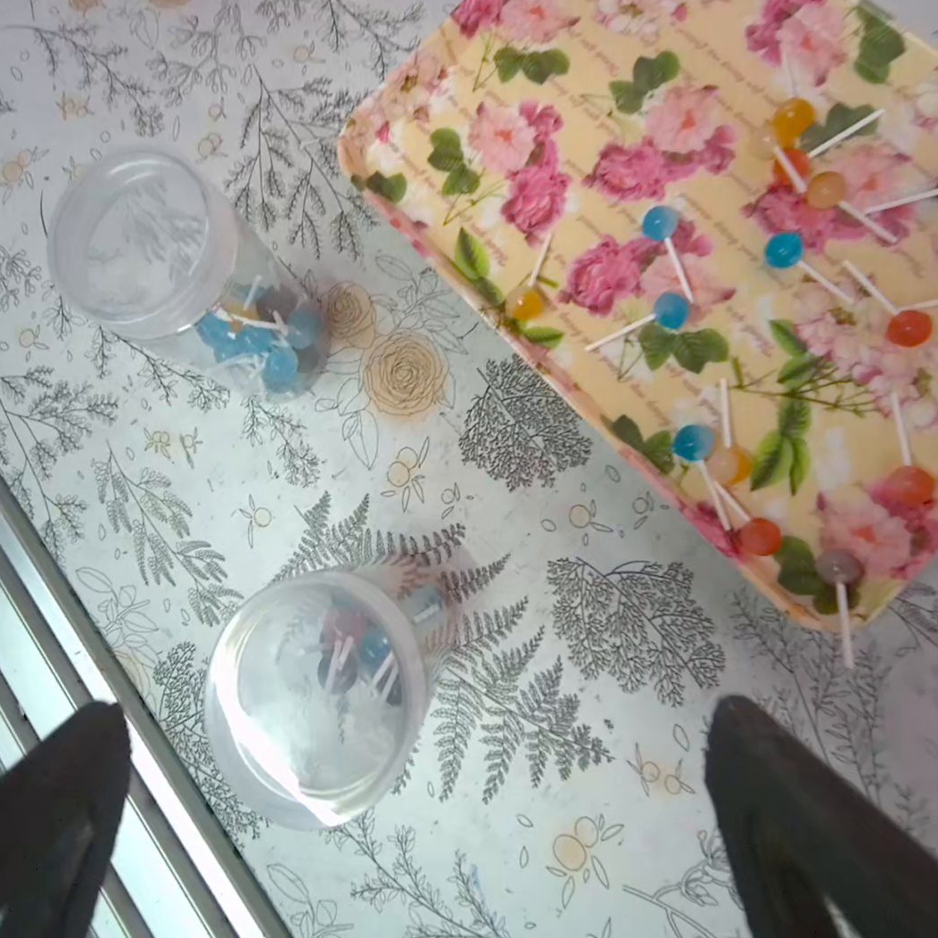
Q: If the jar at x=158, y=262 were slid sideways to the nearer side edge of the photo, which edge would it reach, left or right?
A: left
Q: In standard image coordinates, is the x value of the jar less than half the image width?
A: yes
